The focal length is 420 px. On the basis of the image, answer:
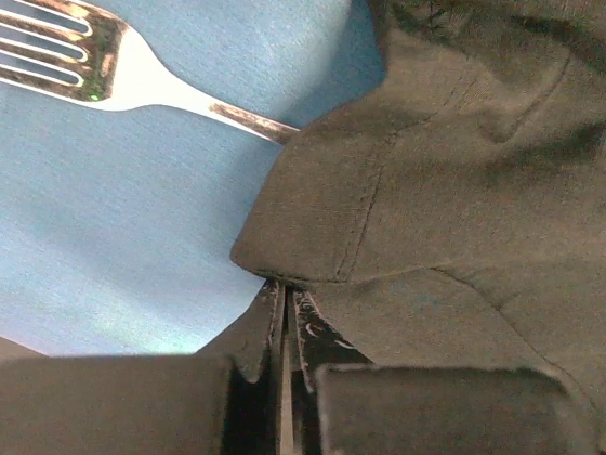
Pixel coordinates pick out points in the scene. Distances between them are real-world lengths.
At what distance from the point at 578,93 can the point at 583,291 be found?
0.073 m

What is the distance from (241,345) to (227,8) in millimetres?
87

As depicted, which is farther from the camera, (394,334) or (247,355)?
(394,334)

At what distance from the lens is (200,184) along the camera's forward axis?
0.133m

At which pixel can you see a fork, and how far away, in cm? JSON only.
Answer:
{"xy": [77, 56], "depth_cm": 11.4}

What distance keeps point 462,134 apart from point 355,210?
39 millimetres

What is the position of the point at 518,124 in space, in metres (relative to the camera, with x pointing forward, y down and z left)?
(0.125, -0.031, -0.064)

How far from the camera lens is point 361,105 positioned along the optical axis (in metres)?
0.120

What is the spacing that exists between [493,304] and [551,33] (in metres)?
0.090

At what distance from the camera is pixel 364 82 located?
0.122m

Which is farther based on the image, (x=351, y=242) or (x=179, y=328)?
(x=179, y=328)

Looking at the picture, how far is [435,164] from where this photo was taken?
0.128m

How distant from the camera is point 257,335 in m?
0.090

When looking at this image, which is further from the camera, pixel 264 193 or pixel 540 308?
pixel 540 308

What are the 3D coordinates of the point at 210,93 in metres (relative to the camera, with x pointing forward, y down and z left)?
(0.121, -0.039, 0.027)

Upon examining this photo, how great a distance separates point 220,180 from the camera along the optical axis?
0.435ft

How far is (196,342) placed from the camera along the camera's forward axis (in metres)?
0.161

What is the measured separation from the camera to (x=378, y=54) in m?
0.119
